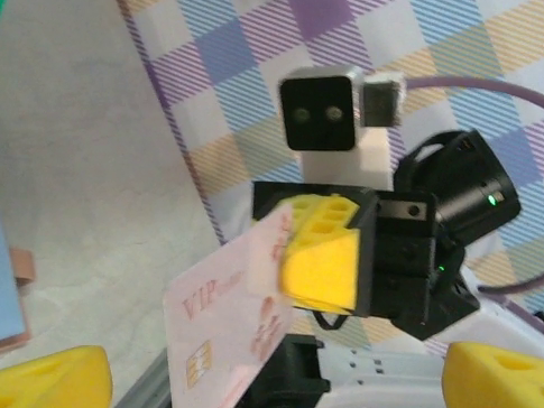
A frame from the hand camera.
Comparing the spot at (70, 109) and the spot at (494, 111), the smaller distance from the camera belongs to the spot at (70, 109).
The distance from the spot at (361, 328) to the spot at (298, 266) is 0.645 metres.
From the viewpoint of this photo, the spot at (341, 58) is 0.720 metres away.
